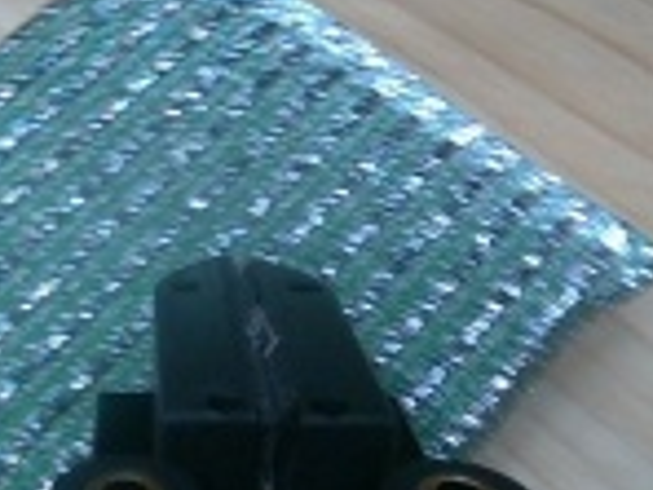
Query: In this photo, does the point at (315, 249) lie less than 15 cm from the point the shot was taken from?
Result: Yes
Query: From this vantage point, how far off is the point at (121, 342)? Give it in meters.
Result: Approx. 0.108 m
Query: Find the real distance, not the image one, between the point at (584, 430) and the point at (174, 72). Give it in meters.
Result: Approx. 0.075 m
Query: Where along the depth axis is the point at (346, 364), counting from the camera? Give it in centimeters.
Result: Approx. 8.6 cm
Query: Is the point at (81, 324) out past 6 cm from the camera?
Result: Yes
